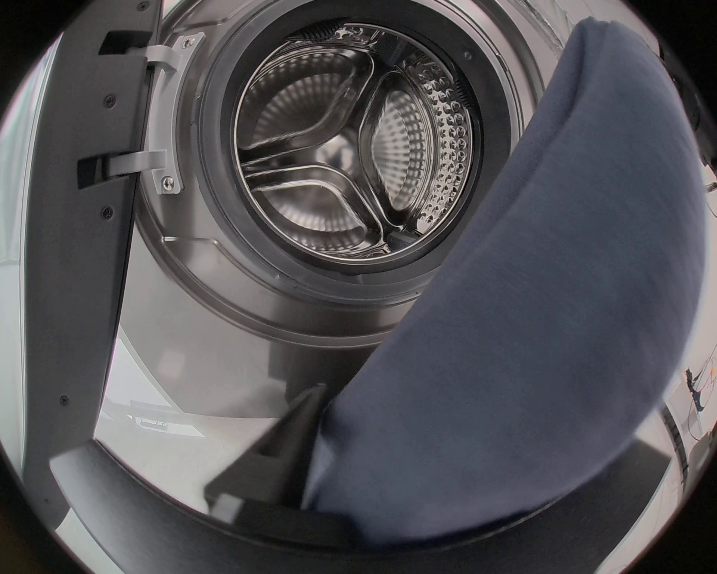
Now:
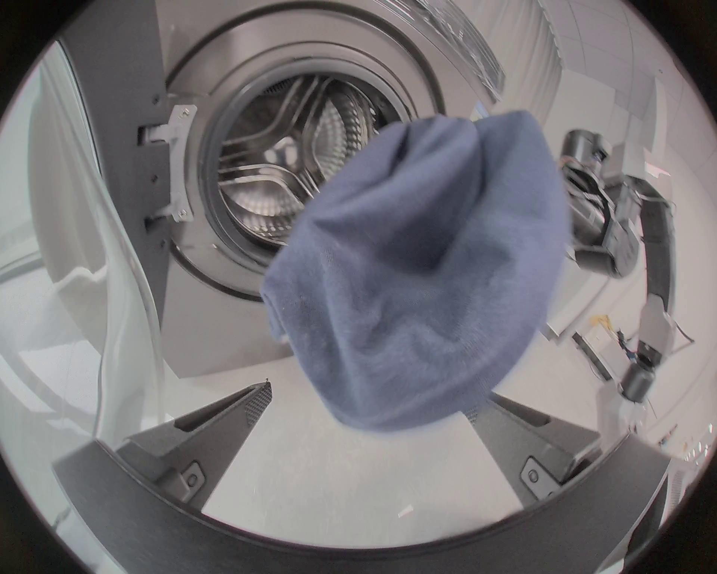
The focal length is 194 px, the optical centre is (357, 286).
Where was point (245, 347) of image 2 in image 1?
[264, 395]
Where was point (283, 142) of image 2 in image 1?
[337, 142]
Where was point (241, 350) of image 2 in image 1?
[259, 398]
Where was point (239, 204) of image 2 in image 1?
[282, 214]
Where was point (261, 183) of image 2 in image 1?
[310, 189]
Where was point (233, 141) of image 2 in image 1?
[278, 140]
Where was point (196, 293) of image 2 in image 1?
[187, 313]
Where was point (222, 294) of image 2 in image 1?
[225, 320]
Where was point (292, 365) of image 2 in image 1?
hidden
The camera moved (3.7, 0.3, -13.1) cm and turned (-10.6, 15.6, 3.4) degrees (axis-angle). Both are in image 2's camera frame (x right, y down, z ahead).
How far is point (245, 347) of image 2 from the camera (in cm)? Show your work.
In image 1: (264, 395)
Lens distortion: too large to triangulate
Estimated depth ≈ 37.7 cm
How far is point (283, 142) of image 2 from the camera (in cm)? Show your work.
In image 1: (337, 142)
Lens distortion: too large to triangulate
Estimated depth ≈ 38.5 cm
